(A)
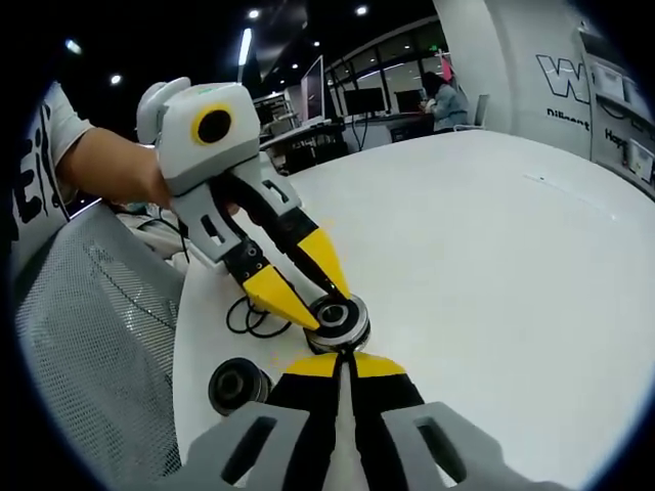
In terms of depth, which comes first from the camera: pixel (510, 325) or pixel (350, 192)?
pixel (510, 325)

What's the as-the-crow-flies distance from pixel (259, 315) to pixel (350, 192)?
24.3 cm

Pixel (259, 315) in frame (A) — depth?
16.7 cm

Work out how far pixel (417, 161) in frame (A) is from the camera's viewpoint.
41.9 cm

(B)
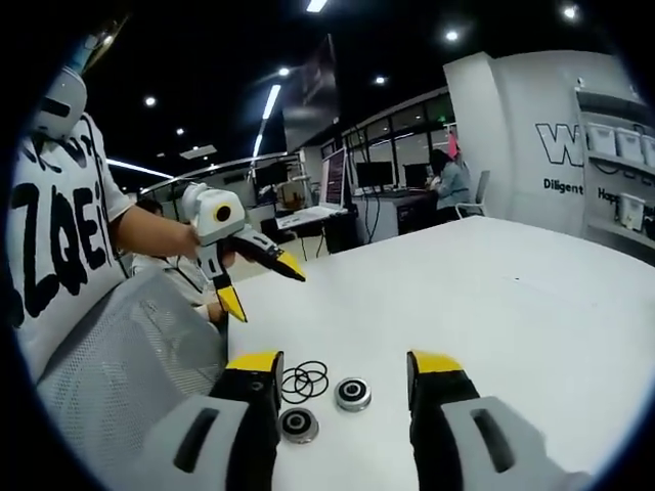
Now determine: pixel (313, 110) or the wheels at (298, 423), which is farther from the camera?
pixel (313, 110)

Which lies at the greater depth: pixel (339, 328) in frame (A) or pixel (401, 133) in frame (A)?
pixel (401, 133) in frame (A)

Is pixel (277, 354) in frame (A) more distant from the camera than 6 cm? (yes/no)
yes

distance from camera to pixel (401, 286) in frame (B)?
44.6 cm

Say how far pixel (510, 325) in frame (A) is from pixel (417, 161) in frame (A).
40.6 cm

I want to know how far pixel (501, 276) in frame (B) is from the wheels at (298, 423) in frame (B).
49.6 cm

